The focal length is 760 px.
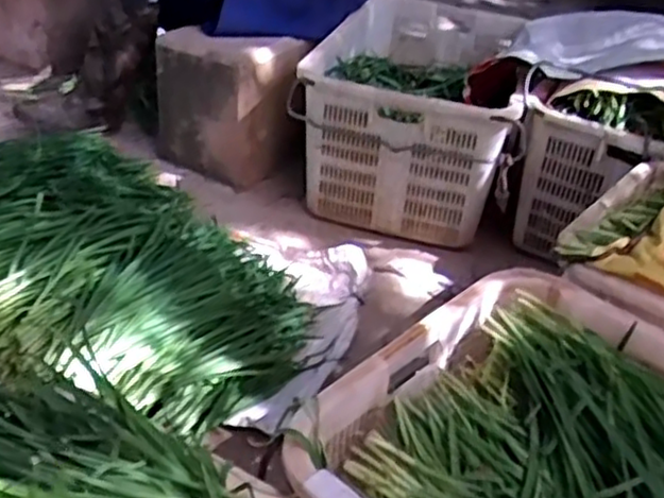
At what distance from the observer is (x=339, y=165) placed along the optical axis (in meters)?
1.63

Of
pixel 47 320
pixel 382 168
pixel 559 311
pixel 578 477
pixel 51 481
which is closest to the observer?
pixel 51 481

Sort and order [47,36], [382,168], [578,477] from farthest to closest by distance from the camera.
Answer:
[47,36] → [382,168] → [578,477]

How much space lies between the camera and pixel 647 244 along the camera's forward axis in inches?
41.47

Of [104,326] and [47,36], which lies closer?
[104,326]

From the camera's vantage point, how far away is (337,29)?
169.3 centimetres

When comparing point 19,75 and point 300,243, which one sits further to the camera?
point 19,75

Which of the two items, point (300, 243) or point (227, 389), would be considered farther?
point (300, 243)

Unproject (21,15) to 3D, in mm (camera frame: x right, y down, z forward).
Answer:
(-833, -628, 2045)

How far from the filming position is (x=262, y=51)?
1663mm

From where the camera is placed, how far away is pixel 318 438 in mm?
757

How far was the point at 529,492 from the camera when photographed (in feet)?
2.48

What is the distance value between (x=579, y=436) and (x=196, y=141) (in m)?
1.20

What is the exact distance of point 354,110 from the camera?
153.9 centimetres

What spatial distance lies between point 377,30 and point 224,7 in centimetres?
44.6

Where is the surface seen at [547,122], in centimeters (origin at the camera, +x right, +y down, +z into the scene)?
(42.4, -24.9, 149.2)

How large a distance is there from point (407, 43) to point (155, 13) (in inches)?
27.64

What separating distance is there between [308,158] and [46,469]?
3.755 ft

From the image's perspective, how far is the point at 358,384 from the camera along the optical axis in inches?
32.57

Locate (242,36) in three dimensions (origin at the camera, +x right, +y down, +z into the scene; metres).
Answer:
(-0.201, -0.479, 1.715)

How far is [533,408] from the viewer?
2.769 ft

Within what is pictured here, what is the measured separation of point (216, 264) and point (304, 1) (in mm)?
695

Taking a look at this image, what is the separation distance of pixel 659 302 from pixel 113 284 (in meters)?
0.81
